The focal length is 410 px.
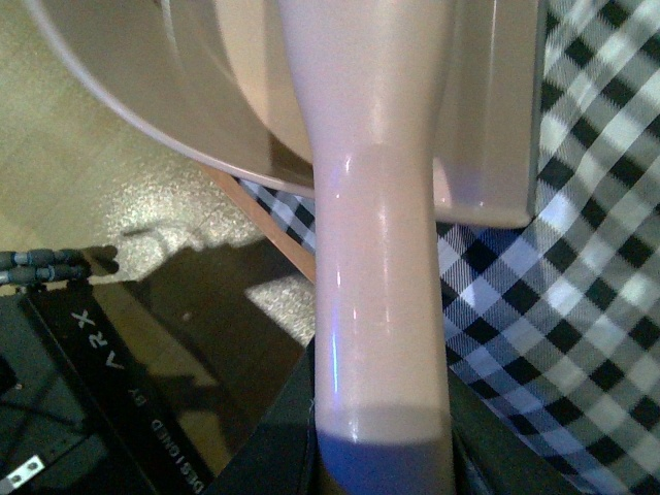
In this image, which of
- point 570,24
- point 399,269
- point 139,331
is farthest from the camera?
point 139,331

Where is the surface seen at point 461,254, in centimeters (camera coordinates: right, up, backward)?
(4.9, -0.1, -15.3)

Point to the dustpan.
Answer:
(165, 81)

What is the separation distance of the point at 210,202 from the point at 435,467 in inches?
26.66

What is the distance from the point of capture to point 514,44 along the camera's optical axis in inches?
5.69

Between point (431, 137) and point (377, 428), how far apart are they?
5.8cm

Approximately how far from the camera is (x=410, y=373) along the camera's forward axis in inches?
2.81

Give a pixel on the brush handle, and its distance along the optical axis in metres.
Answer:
(382, 259), 0.076 metres

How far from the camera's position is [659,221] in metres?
0.142

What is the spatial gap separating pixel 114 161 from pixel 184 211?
0.578 ft

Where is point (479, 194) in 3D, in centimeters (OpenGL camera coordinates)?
(5.3, 2.0, -14.5)

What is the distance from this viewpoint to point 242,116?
0.161m

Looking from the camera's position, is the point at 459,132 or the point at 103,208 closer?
the point at 459,132

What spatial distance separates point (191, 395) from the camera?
0.683 m

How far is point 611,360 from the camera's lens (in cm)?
14.5

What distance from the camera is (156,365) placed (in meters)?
0.693

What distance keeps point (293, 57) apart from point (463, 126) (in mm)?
78

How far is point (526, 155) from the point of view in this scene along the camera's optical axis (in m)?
0.143

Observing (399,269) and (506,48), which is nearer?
(399,269)
